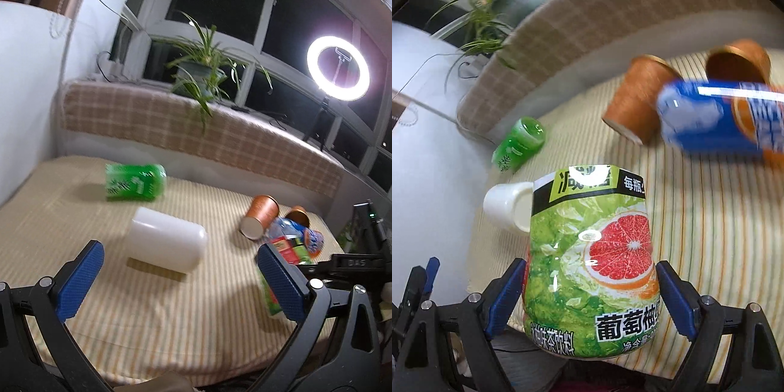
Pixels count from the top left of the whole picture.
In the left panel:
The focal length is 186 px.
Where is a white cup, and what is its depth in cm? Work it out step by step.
Location: (166, 243)
Edge pixels: (129, 229), (205, 254)
Apparent size = sqrt((205 - 129)**2 + (254 - 229)**2) = 80 px
Real size ~ 9.8 cm
Depth = focal length * real size / apparent size = 186 * 9.8 / 80 = 22.8 cm
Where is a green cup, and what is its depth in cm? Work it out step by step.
Location: (133, 183)
Edge pixels: (105, 182), (166, 183)
Apparent size = sqrt((166 - 105)**2 + (183 - 182)**2) = 61 px
Real size ~ 11.5 cm
Depth = focal length * real size / apparent size = 186 * 11.5 / 61 = 35.1 cm
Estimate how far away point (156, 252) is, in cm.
21.7
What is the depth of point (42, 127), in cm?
36.9
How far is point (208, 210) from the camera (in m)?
0.396
